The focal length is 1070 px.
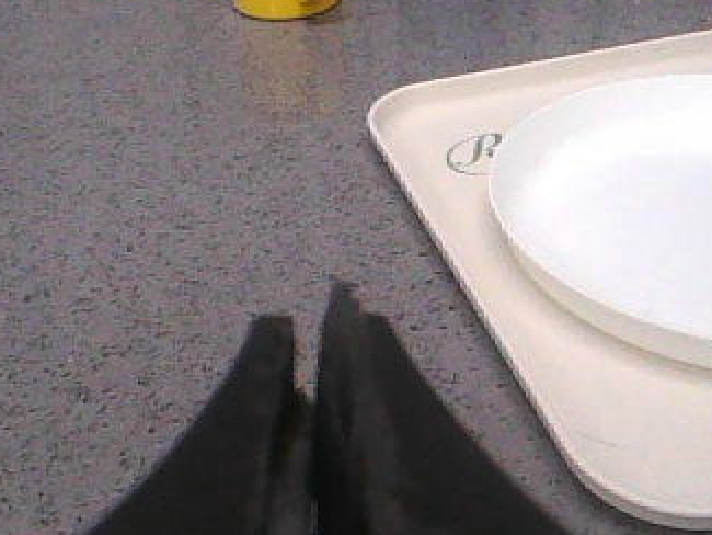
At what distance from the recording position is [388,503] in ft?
0.271

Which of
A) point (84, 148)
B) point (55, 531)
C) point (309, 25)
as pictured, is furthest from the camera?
point (309, 25)

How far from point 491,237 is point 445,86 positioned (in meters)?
0.117

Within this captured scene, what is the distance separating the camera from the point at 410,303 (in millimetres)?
391

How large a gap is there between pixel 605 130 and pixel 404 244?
0.114 m

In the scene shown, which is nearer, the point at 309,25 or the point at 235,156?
the point at 235,156

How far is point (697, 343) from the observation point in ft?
1.126

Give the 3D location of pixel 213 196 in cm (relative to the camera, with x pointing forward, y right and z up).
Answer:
(45.9, -6.1, 3.0)

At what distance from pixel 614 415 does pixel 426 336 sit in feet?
0.228

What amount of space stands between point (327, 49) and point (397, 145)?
0.419 ft

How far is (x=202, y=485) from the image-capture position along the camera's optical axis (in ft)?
0.279

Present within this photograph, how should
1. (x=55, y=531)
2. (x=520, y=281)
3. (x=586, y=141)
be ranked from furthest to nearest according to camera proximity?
(x=586, y=141), (x=520, y=281), (x=55, y=531)

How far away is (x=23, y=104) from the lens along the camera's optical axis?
0.546m

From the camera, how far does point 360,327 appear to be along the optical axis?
4.60 inches

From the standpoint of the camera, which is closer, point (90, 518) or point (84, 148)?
point (90, 518)

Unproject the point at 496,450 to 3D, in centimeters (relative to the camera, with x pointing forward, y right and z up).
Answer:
(33.2, 4.2, -5.4)

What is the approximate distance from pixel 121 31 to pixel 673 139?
32.8 centimetres

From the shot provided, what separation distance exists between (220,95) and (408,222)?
0.157m

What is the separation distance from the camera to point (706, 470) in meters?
0.320

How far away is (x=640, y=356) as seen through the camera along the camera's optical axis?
1.179 feet

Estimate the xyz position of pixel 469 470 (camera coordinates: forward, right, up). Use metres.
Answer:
(0.088, 0.009, -0.016)

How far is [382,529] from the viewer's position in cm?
8.0

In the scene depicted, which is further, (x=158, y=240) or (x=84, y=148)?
(x=84, y=148)
